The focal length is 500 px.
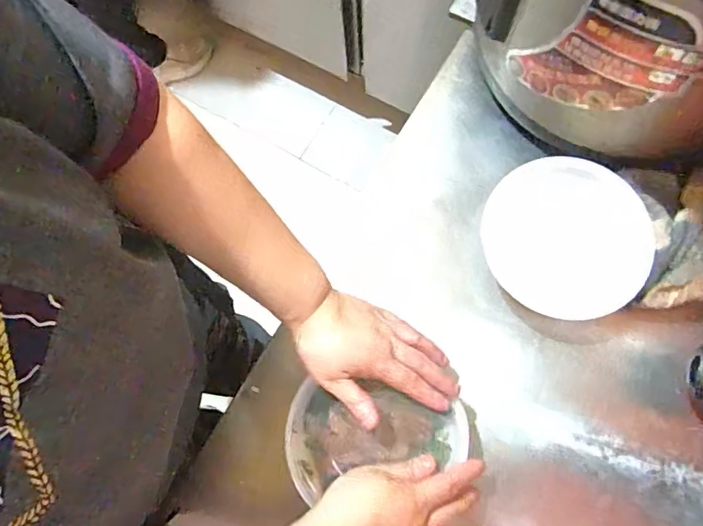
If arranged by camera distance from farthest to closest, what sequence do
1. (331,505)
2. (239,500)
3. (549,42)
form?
(239,500), (549,42), (331,505)

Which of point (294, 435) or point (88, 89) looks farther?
point (294, 435)

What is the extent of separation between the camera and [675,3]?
326mm

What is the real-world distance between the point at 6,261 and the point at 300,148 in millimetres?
1219

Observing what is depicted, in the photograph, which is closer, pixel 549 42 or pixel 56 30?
pixel 56 30

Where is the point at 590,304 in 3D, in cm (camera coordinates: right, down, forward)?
(22.6, 3.9, 47.0)

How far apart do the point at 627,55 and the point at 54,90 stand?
39.5 centimetres

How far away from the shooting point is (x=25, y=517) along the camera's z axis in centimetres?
21.2

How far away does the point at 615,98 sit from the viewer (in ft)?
1.403

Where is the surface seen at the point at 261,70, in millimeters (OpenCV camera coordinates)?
(-255, -547, 1409)

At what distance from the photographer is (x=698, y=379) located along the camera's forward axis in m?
0.455

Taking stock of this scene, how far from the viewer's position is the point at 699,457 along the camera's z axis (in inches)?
18.68

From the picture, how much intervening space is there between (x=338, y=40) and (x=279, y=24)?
14.6 centimetres

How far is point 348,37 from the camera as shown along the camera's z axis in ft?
3.585

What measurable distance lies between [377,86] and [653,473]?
96.7cm

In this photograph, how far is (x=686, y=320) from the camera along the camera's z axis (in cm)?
50.6

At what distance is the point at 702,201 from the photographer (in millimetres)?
487

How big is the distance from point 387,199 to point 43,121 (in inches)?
42.29

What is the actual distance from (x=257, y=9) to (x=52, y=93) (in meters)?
1.008

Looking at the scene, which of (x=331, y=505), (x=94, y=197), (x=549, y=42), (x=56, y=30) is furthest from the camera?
(x=549, y=42)

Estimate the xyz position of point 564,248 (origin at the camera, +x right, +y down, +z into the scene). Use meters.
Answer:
(0.210, -0.014, 0.489)

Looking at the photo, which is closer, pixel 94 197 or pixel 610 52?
pixel 94 197

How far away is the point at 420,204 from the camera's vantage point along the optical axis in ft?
4.035
